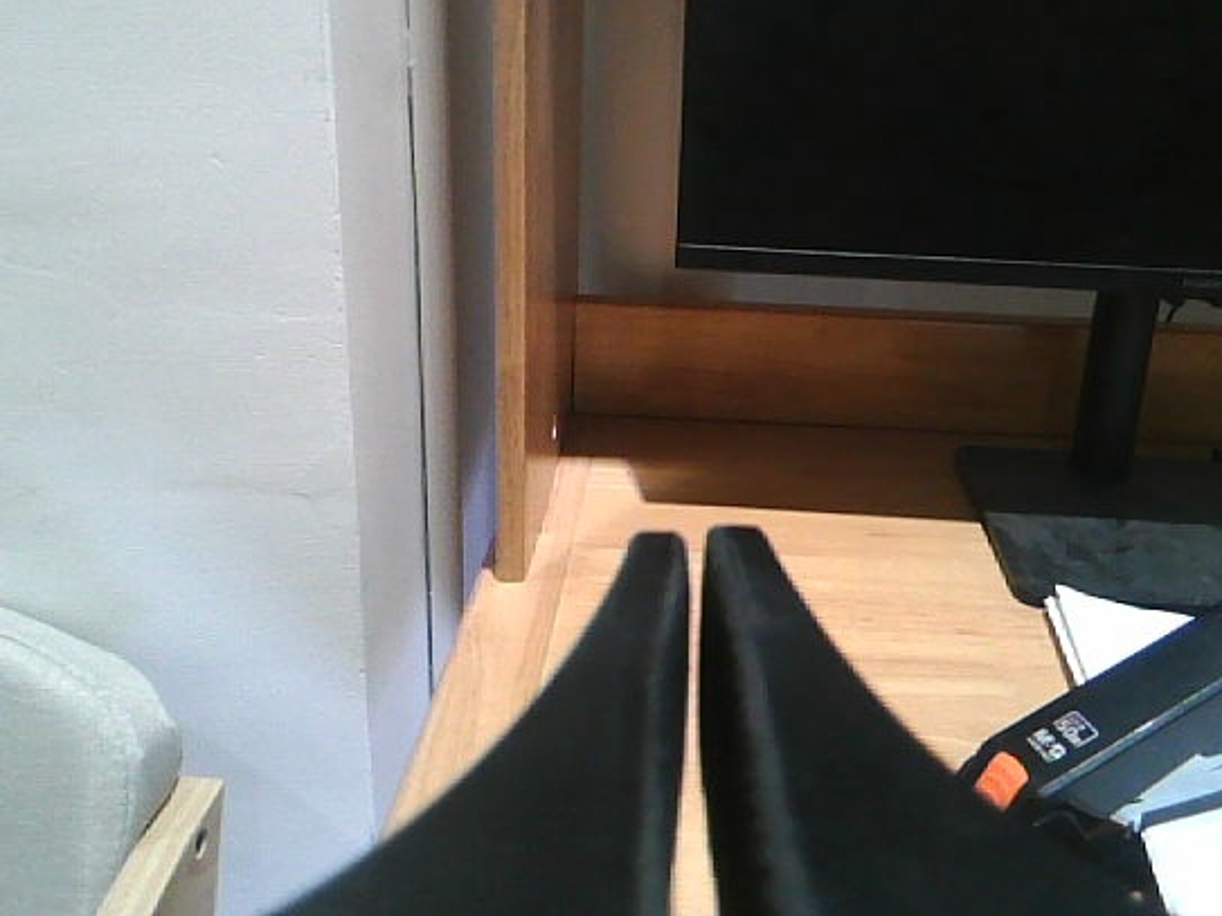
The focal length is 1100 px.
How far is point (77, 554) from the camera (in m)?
0.560
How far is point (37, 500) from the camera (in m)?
0.550
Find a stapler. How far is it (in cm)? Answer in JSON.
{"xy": [1157, 741], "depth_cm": 38.5}
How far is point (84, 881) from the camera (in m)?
0.489
